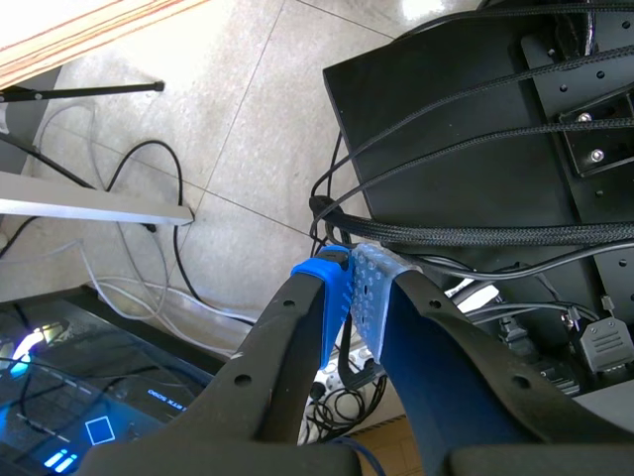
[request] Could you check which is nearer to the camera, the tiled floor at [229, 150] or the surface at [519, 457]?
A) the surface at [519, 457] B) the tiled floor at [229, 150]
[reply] A
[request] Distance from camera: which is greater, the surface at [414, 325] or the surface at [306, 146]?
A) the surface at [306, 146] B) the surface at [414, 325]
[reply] A
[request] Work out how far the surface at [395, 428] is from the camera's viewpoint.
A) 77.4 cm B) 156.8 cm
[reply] A
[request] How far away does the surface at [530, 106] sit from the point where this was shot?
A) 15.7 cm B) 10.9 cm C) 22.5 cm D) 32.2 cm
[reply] D
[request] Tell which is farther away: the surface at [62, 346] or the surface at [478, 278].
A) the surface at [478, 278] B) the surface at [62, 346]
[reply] B
